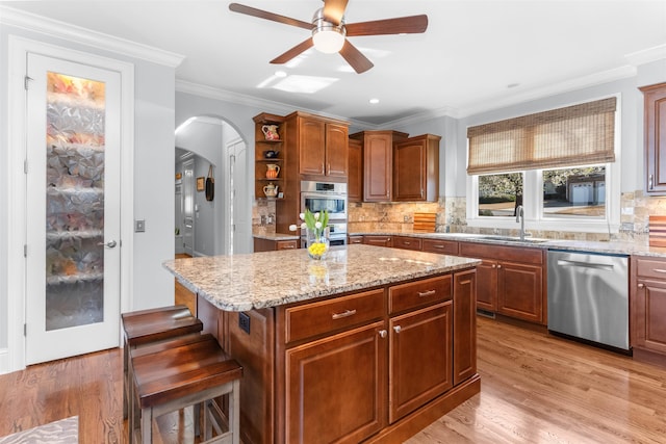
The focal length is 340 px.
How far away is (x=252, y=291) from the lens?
1423 mm

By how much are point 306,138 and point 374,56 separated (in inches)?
57.3

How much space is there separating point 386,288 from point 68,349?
2.84 m

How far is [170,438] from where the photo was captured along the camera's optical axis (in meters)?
1.91

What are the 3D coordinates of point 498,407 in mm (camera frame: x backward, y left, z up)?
(-2168, -1048, -1170)

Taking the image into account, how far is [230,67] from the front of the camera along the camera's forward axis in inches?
143

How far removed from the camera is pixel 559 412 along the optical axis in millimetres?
2117

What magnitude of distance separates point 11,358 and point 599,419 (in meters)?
4.10

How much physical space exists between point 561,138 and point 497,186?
975mm

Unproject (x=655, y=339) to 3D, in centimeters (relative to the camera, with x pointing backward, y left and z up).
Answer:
(-275, -258, -94)

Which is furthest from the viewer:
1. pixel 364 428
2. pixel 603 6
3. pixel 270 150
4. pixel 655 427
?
pixel 270 150

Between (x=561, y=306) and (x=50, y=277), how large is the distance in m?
4.56

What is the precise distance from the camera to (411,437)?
187cm

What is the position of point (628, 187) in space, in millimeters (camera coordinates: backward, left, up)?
(-3514, -3019, 351)

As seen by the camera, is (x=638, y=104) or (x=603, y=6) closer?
(x=603, y=6)

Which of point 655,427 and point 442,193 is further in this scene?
point 442,193

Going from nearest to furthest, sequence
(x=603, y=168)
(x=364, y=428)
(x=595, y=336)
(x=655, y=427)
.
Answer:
(x=364, y=428) → (x=655, y=427) → (x=595, y=336) → (x=603, y=168)

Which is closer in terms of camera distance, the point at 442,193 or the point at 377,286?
the point at 377,286

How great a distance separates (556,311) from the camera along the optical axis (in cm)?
334

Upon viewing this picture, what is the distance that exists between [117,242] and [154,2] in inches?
78.3

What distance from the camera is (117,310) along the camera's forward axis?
122 inches

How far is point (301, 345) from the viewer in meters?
1.44

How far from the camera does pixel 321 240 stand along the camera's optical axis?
2322 mm
